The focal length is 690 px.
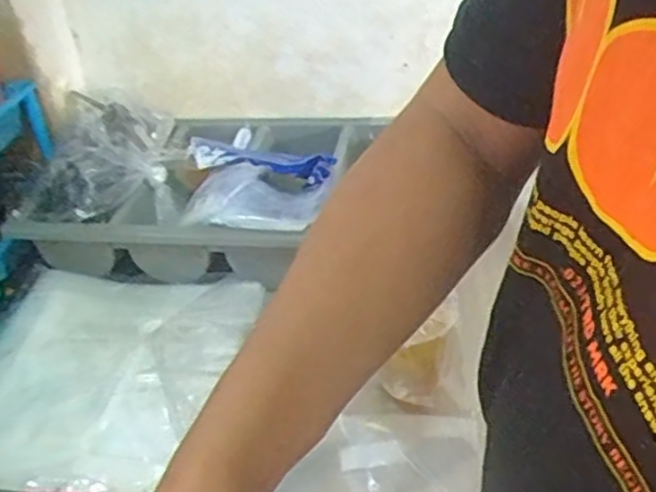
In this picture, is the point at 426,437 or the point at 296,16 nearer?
the point at 426,437

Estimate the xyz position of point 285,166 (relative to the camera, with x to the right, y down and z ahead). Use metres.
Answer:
(-0.047, -0.087, 0.763)

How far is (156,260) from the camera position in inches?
30.94

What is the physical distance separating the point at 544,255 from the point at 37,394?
1.848 ft

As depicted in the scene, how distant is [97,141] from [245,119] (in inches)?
7.87

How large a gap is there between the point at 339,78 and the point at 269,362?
0.661 meters

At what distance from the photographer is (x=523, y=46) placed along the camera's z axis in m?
0.355

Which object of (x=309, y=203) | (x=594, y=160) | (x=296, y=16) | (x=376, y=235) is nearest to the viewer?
(x=594, y=160)

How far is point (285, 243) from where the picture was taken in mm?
740

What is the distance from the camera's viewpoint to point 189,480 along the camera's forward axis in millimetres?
282

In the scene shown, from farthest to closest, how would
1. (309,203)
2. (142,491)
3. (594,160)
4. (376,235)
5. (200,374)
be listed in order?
(309,203) > (200,374) > (142,491) > (376,235) > (594,160)

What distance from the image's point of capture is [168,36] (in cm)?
92.1

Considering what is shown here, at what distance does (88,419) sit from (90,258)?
0.205m

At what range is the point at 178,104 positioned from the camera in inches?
36.20

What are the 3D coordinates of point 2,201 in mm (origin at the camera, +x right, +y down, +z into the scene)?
(-378, -51, 804)

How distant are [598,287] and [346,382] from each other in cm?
13.5

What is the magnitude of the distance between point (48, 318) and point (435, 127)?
0.538 m

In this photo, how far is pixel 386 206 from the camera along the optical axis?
344 mm

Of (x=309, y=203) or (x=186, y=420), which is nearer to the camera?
(x=186, y=420)

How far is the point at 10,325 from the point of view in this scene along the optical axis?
0.738 m

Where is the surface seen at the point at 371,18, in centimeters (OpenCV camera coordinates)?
(5.6, -29.0, 88.2)

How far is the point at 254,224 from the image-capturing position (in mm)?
737

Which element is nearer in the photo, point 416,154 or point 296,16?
point 416,154
